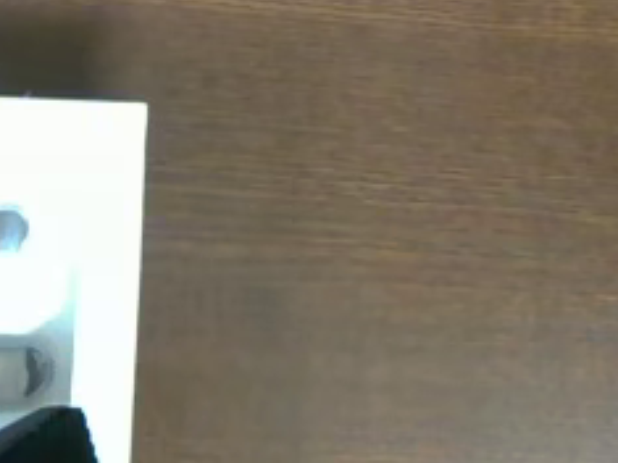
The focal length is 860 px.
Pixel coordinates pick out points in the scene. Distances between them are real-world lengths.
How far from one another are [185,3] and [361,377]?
0.16 metres

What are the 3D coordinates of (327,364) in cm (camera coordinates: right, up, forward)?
(0.9, -5.0, 33.9)

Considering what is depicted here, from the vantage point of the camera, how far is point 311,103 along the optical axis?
1.124ft

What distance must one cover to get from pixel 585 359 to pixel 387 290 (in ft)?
0.27

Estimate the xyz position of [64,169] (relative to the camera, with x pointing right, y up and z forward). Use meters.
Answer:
(-0.077, 0.021, 0.299)

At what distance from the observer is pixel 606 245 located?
0.33 meters

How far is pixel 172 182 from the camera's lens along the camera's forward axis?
34.5 cm

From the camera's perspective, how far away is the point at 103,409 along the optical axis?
30.5cm

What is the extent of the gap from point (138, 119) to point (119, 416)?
0.10m

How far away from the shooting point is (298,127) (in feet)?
1.12

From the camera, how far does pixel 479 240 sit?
337 millimetres

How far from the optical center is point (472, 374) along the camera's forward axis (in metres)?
0.34

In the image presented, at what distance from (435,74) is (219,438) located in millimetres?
161

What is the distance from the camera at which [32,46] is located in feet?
1.15

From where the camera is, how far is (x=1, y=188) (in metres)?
0.34

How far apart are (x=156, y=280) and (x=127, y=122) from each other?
7.3cm

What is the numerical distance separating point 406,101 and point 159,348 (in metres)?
0.13

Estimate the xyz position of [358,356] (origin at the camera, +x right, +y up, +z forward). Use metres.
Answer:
(0.021, -0.048, 0.338)
